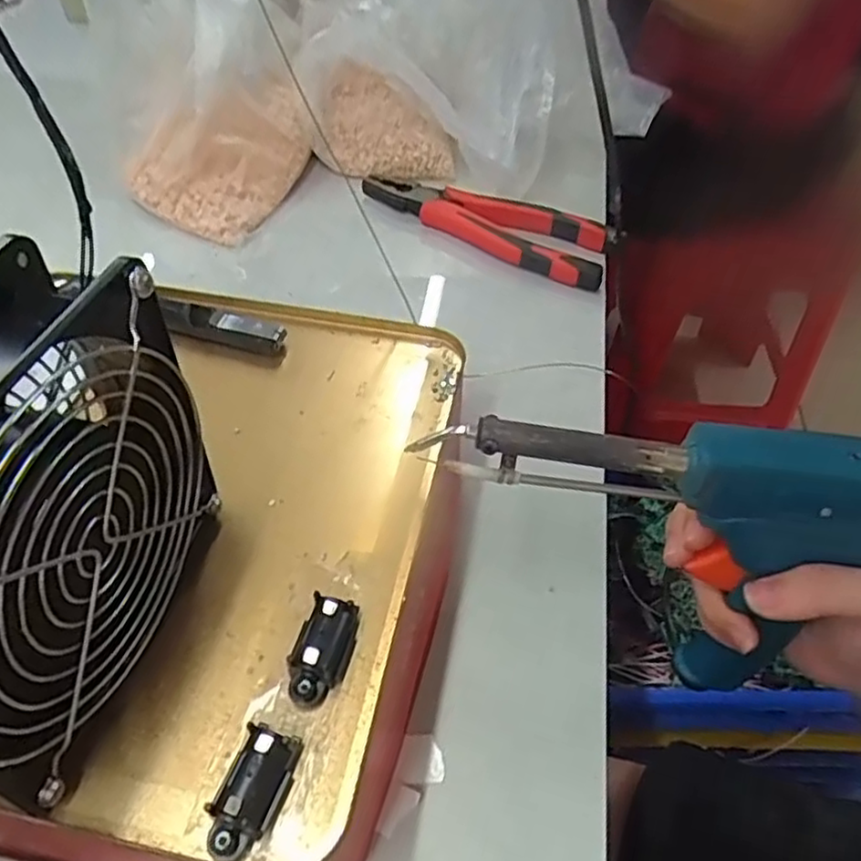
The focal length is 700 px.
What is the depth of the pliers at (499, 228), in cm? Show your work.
Opposite edges: (362, 181), (603, 253)
Real span parallel to the image plane ≈ 18.6 cm
Span in pixels = √((603 − 362)² + (253 − 181)²) = 252 px
Distance from the camera = focal length × real span ÷ span in pixels = 700 × 18.6 ÷ 252 = 51.7 cm
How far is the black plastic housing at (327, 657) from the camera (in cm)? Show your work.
Opposite edges: (341, 599), (302, 708)
Real span parallel to the image plane ≈ 3.9 cm
Span in pixels = √((341 − 302)² + (708 − 599)²) = 116 px
Distance from the camera = focal length × real span ÷ span in pixels = 700 × 3.9 ÷ 116 = 23.5 cm
